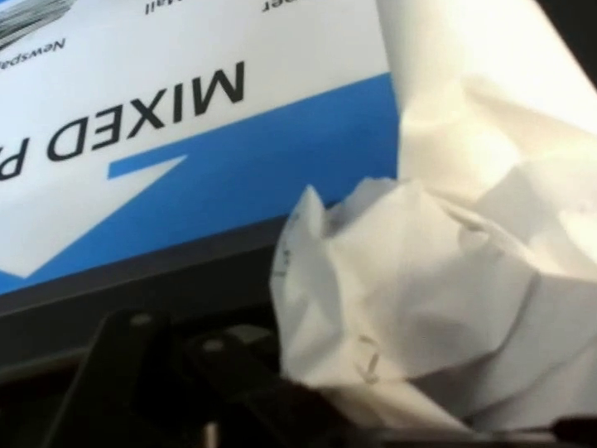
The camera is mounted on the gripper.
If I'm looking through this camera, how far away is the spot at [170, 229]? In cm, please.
16.1 centimetres
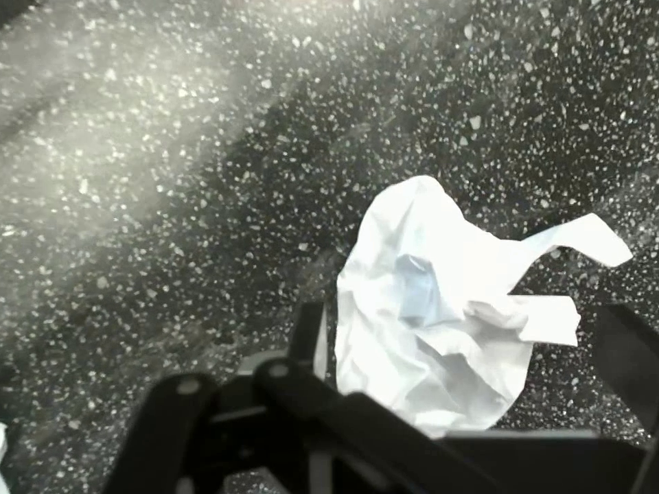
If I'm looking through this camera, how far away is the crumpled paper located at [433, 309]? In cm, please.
21.2 centimetres
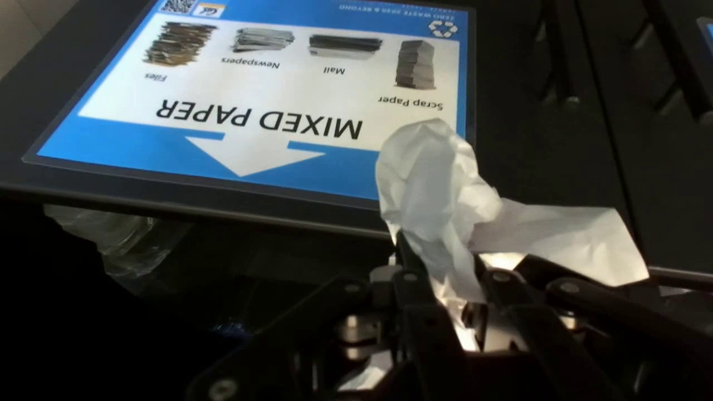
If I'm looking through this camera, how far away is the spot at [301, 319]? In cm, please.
10.2 centimetres
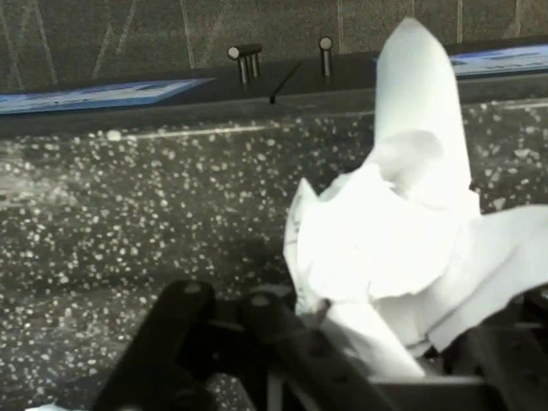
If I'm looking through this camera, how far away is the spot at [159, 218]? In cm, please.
17.1 centimetres
